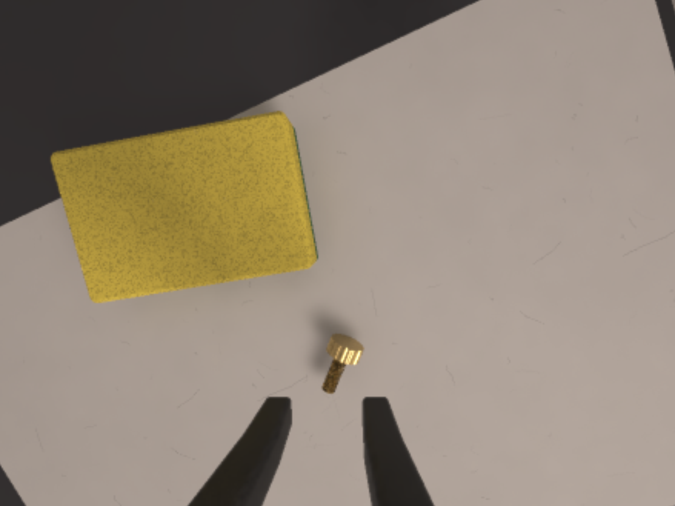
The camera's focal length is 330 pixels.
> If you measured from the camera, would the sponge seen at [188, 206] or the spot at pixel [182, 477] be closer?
sponge seen at [188, 206]
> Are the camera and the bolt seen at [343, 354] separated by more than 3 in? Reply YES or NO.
YES.
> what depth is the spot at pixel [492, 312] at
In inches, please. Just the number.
7.0
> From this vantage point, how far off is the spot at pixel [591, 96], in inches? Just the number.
6.5
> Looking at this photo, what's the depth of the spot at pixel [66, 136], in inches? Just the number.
7.2
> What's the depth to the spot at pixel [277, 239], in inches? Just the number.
6.2
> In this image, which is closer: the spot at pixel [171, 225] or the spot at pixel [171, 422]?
spot at pixel [171, 225]
